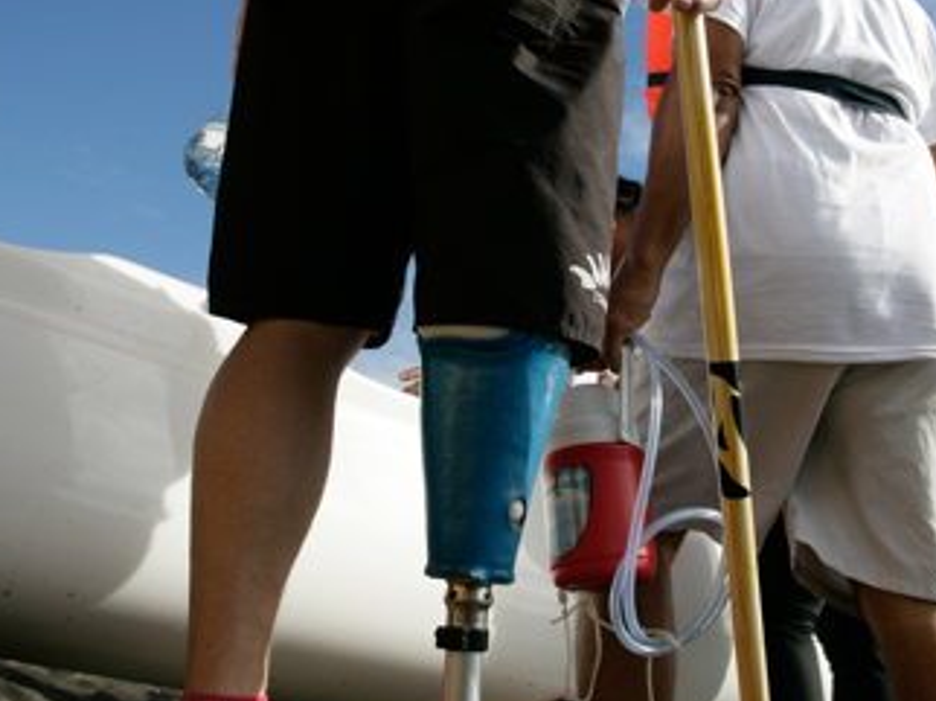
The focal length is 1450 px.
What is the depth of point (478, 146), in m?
1.233
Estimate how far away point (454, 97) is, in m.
1.245
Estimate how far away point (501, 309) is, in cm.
120.5
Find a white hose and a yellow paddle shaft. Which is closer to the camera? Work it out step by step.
White hose: at (670, 522), depth ≈ 159.7 cm
Yellow paddle shaft: at (725, 376), depth ≈ 131.3 cm
Depths: 131.3 < 159.7
Answer: yellow paddle shaft
